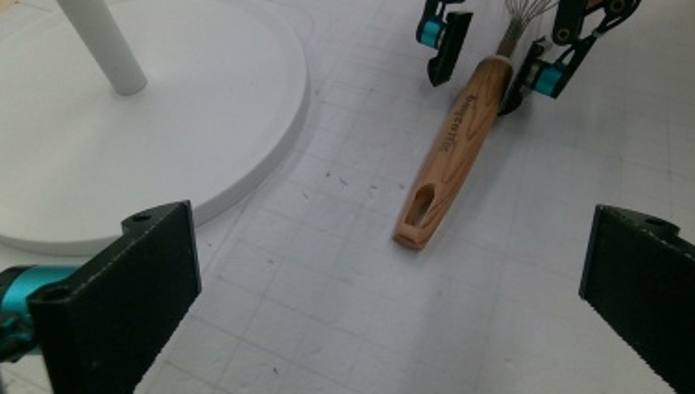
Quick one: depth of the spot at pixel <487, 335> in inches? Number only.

6.6

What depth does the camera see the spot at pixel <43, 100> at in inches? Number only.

9.2

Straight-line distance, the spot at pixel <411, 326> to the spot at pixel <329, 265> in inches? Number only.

1.8

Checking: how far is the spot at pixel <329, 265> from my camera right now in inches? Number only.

7.3

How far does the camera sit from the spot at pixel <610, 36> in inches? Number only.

10.8

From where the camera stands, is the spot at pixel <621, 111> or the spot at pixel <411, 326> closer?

spot at pixel <411, 326>

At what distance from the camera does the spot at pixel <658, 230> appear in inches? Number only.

3.1

